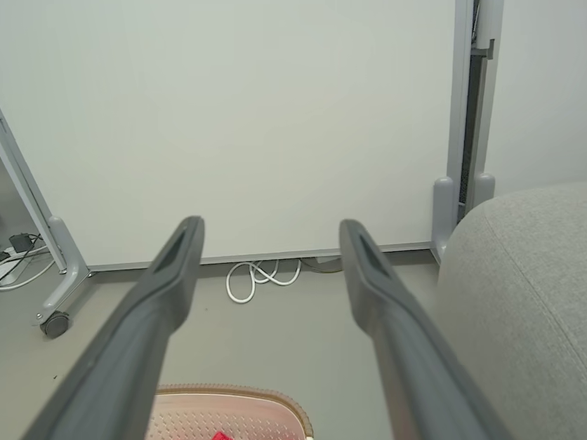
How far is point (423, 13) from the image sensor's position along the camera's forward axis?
1.912 ft

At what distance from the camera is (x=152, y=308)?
2.91 inches

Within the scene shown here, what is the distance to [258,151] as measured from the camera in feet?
2.40

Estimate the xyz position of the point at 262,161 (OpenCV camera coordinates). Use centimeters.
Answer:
(-6.8, -12.8, 74.1)

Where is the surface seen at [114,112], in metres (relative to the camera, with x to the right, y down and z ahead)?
(-0.383, -0.230, 0.704)

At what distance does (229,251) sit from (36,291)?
2.132 ft

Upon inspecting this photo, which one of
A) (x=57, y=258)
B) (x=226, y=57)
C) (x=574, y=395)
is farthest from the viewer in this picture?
(x=57, y=258)

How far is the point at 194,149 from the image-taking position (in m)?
0.74

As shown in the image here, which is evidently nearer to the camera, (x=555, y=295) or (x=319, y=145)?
(x=555, y=295)

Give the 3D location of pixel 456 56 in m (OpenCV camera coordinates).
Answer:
(0.292, -0.293, 0.615)

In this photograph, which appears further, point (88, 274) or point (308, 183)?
point (88, 274)

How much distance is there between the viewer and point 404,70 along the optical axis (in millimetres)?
632

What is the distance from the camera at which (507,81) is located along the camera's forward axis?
62.9cm

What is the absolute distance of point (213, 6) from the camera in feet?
1.95

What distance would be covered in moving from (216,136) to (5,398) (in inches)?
28.08

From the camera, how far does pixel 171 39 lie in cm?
62.5

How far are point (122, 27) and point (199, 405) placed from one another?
2.213ft

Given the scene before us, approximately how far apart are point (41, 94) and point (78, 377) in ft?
2.84

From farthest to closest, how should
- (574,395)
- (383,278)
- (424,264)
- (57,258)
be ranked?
(57,258), (424,264), (574,395), (383,278)

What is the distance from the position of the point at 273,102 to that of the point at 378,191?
29.8cm

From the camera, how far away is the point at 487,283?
0.37m

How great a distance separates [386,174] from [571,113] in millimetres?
354
